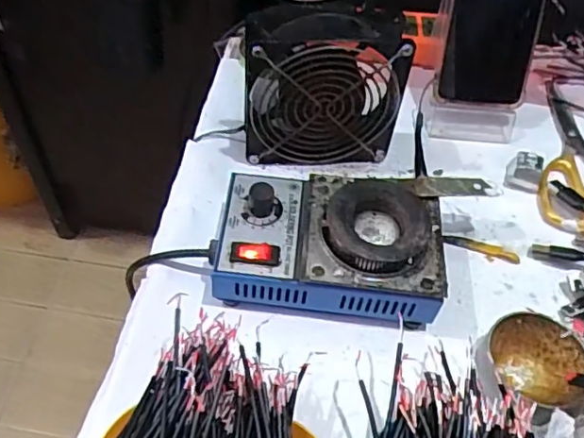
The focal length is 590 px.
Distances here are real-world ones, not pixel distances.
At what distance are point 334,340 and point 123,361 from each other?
14.1cm

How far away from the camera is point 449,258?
448mm

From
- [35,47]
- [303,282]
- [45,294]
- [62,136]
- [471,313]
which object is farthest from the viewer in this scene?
[45,294]

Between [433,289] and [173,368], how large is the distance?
171 mm

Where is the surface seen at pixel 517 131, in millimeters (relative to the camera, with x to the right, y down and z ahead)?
(201, -78, 537)

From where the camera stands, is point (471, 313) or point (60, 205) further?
point (60, 205)

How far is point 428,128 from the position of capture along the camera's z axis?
0.530 metres

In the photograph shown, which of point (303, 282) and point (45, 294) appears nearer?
point (303, 282)

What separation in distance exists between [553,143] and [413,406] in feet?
0.996

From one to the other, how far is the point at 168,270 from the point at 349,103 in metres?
0.186

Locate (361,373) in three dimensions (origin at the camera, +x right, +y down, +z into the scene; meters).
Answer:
(0.045, 0.100, 0.382)

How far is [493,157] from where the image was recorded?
511 millimetres

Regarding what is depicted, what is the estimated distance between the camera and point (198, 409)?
11.58 inches

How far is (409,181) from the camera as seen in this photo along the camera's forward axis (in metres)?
0.429

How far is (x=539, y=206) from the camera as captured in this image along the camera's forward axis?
0.481 m

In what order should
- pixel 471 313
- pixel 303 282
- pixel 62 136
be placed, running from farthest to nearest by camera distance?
pixel 62 136 → pixel 471 313 → pixel 303 282

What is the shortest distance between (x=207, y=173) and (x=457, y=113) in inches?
8.78

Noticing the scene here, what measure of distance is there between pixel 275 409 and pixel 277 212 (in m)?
0.141

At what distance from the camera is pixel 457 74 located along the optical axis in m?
0.513

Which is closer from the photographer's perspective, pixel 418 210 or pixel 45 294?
pixel 418 210

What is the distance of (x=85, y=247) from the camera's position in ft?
3.412

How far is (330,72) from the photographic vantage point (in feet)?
1.408

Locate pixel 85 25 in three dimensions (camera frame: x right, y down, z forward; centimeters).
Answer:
(-26.2, -24.6, 72.9)
